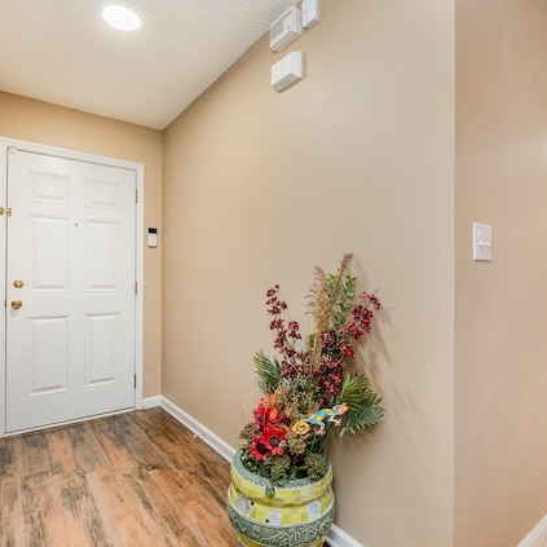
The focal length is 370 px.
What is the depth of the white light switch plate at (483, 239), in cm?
128.4
